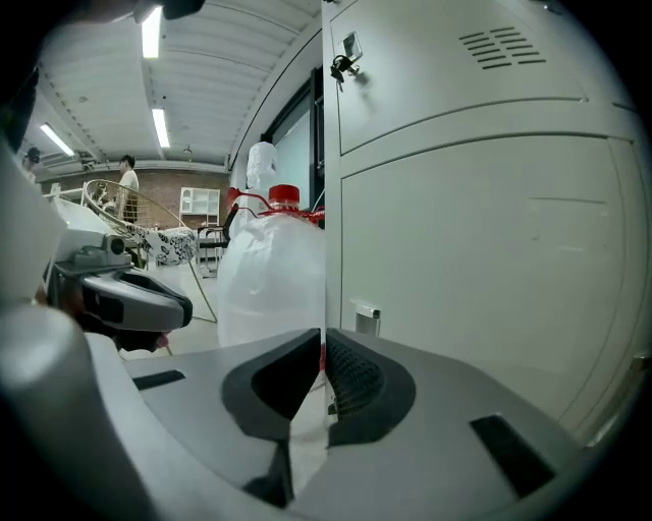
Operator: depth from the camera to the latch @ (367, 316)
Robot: 0.162 meters
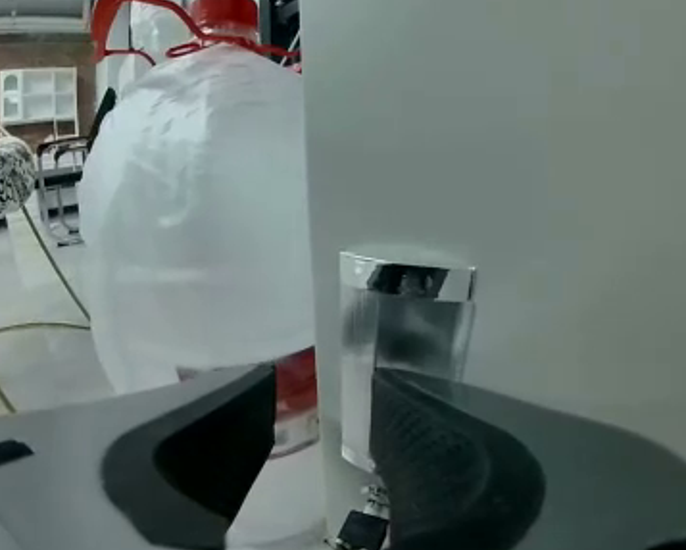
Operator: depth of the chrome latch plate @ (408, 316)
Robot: 0.103 meters
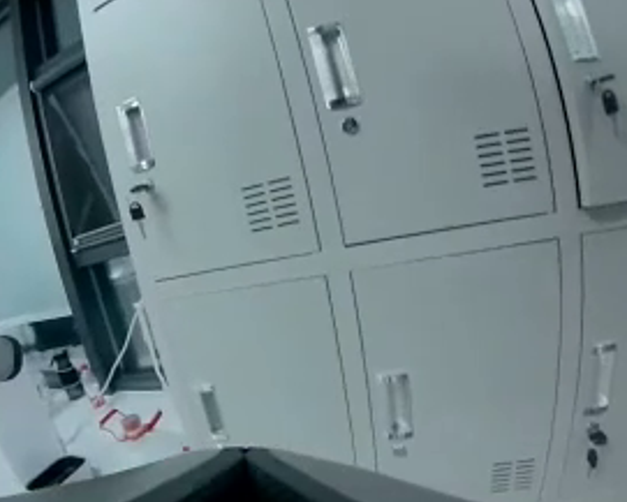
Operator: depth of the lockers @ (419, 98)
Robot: 0.398 meters
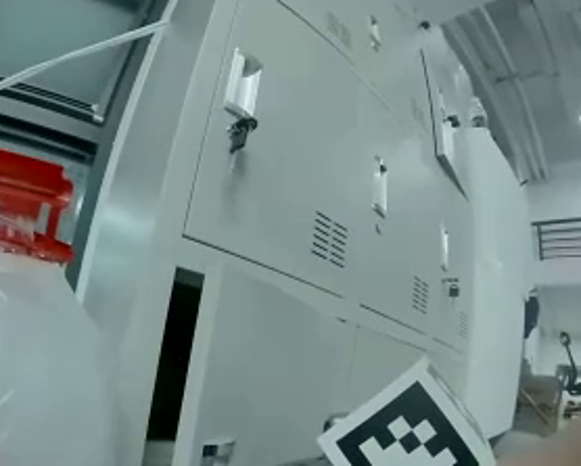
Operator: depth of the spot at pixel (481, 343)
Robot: 0.856 meters
